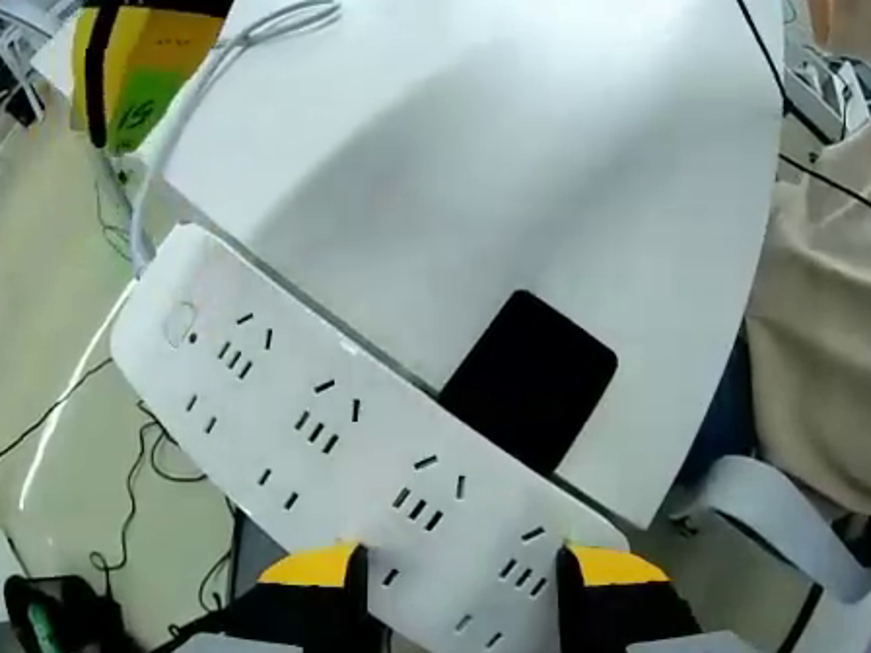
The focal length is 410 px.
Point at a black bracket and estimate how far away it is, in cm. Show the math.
Position in the image: (529, 376)
Opposite edges: (477, 343), (586, 420)
Apparent size = √((586 - 477)² + (420 - 343)²) = 133 px
Physical size ≈ 5.0 cm
Depth = focal length × physical size / apparent size = 410 × 5.0 / 133 = 15.4 cm
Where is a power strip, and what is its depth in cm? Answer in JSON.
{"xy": [370, 457], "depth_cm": 12.7}
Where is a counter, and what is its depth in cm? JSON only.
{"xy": [525, 127], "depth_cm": 18.0}
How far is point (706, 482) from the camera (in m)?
0.283
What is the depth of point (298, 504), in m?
0.123
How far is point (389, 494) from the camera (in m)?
0.124
